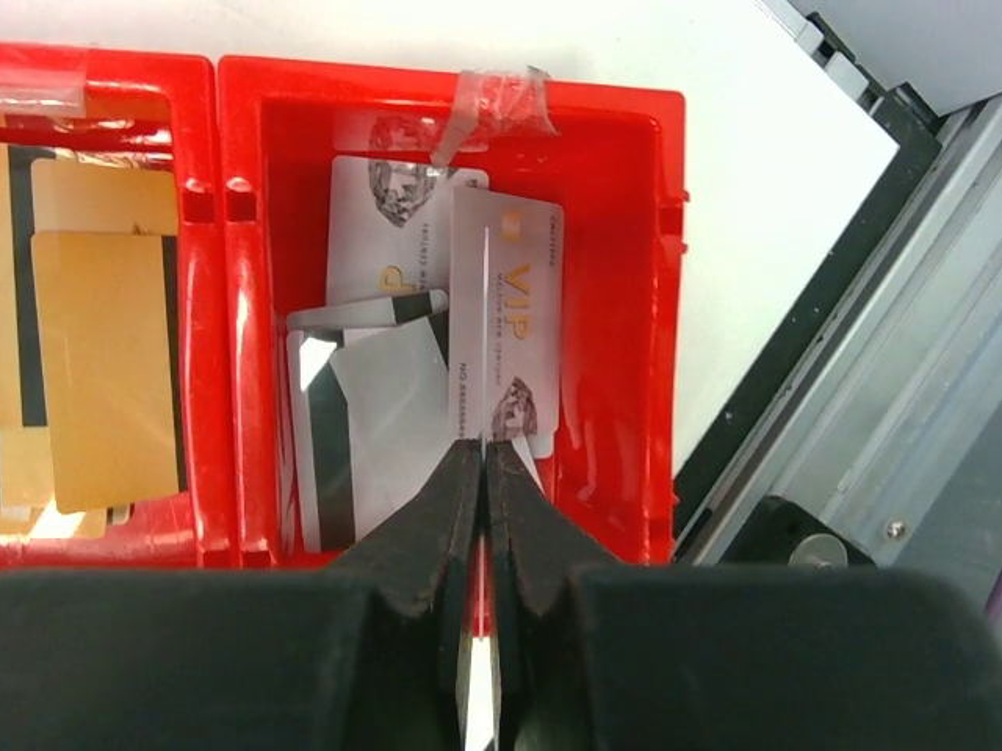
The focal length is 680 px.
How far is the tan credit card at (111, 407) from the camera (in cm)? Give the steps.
Physical size ≈ 8.4 cm
Edge pixels: (104, 235), (115, 504)
Size in the image = √((115 - 104)² + (504 - 235)²) = 269 px
Depth = focal length · physical size / size in the image = 680 · 8.4 / 269 = 21.2 cm
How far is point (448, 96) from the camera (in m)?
0.17
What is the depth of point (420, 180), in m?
0.23
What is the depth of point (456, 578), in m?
0.08
